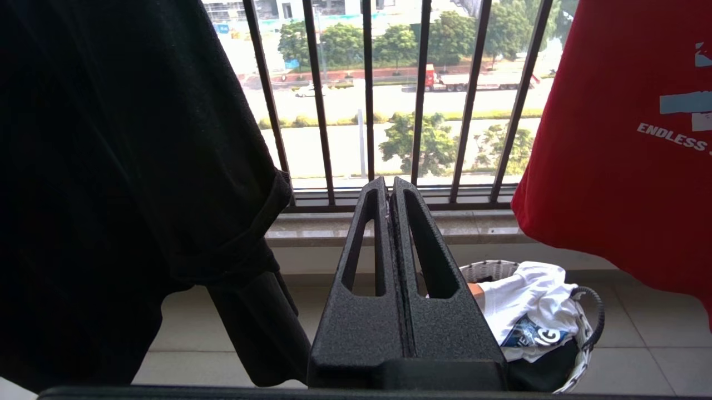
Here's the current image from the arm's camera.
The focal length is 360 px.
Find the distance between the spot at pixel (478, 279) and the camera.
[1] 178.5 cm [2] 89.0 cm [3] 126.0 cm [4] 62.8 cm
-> 2
